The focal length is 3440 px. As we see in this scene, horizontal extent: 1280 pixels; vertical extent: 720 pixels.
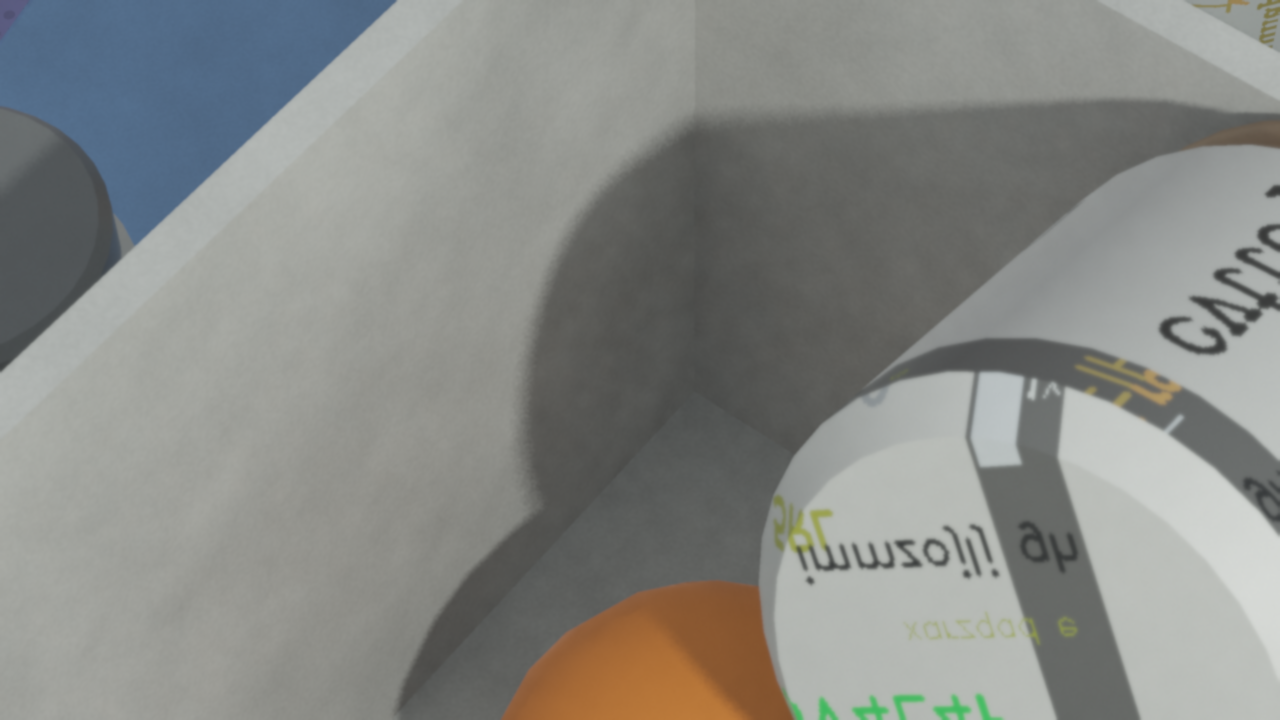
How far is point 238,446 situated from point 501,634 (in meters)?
0.127

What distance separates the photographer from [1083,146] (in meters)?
0.531

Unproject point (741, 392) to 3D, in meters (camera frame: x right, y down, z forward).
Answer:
(0.019, 0.006, 0.656)

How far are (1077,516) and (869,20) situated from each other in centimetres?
14.9

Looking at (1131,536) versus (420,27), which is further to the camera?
(420,27)

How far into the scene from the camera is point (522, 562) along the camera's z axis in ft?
2.100

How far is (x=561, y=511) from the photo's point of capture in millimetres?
643

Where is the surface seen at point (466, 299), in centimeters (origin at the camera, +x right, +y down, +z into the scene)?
(-2.8, -1.0, 56.0)

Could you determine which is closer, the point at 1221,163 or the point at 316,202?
the point at 1221,163

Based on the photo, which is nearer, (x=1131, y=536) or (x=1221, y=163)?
(x=1131, y=536)

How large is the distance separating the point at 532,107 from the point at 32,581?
113 mm

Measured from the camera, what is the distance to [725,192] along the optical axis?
1.998ft

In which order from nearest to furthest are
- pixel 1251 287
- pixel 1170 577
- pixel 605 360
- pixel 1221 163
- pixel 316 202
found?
1. pixel 1170 577
2. pixel 1251 287
3. pixel 1221 163
4. pixel 316 202
5. pixel 605 360

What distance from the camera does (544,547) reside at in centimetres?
64.5

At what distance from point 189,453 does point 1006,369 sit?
0.466 ft

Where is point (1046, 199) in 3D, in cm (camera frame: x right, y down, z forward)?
(6.5, -2.5, 54.7)

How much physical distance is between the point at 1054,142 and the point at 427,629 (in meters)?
0.156

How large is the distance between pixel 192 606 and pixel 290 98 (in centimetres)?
20.3

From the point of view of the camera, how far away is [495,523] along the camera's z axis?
0.619 metres

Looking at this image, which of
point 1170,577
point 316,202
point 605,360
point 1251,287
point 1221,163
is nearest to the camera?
point 1170,577

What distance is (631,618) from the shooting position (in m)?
0.551

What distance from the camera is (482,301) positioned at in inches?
22.27

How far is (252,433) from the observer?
1.713 ft
